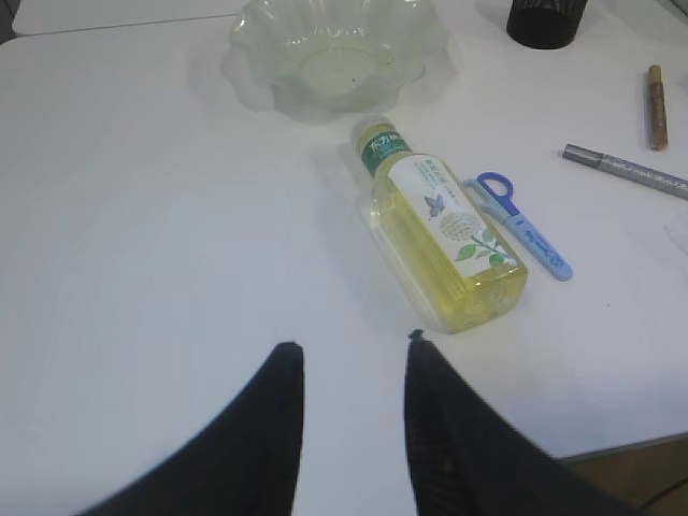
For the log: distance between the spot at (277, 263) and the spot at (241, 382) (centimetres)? 10.3 cm
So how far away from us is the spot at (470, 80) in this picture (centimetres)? 58.1 cm
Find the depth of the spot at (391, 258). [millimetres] 434 mm
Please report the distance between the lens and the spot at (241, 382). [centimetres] 37.1 cm
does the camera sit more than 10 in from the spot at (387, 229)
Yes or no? yes
